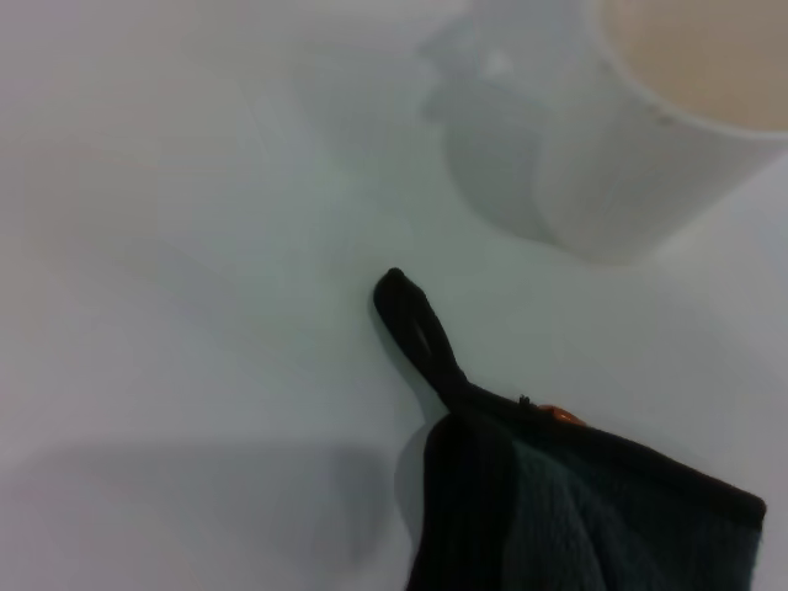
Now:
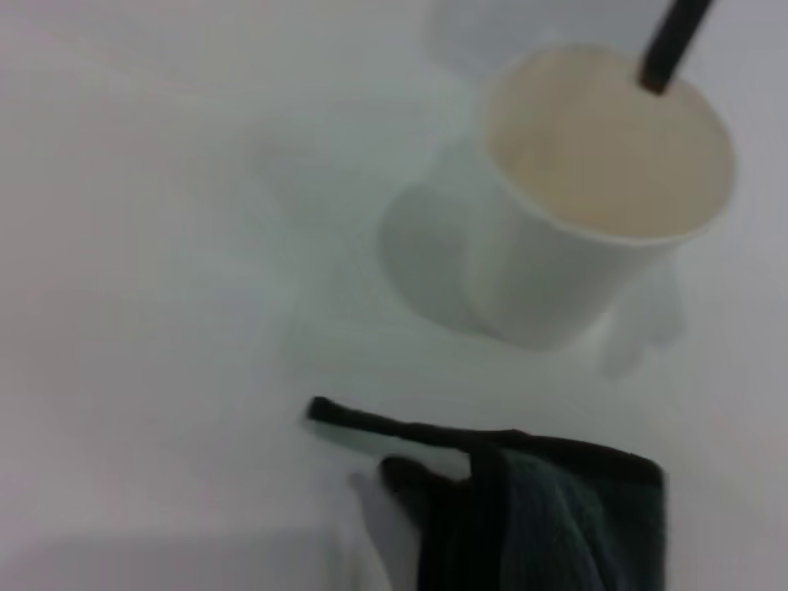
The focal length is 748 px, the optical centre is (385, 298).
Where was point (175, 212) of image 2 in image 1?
[231, 88]
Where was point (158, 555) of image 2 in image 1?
[201, 439]
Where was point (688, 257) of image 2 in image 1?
[778, 179]
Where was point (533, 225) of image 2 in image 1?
[638, 112]
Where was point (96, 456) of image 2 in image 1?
[141, 333]
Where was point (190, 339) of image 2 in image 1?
[242, 222]
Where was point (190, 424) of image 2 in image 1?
[239, 309]
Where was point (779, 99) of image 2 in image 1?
out of view
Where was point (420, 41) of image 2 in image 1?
out of view
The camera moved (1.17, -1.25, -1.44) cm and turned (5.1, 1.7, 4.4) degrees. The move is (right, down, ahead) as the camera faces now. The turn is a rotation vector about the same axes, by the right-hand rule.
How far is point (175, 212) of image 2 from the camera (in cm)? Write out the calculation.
In image 1: (231, 88)
Lens distortion: small
Corrected for the turn = (231, 88) rotated by (-5.1, -1.7, -4.4) degrees = (198, 170)
Parallax in y = 170 - 212 = -42 px
Pixels from centre = 170 - 298 = -128 px
Depth = (focal length * move down - pixels from centre * move ahead) / parallax = (748 * (-1.25) - (-128) * (-1.44)) / (-42) = (-935 - 184.32) / (-42) = -1119.32 / (-42) = 26.7 cm
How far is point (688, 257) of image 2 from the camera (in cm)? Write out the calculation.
In image 1: (778, 179)
Lens distortion: small
Corrected for the turn = (778, 179) rotated by (-5.1, -1.7, -4.4) degrees = (738, 220)
Parallax in x = 738 - 688 = 50 px
Pixels from centre = 738 - 385 = 353 px
Depth = (focal length * move right - pixels from centre * move ahead) / parallax = (748 * 1.17 - 353 * (-1.44)) / 50 = (875.16 - (-508.32)) / 50 = 1383.48 / 50 = 27.7 cm
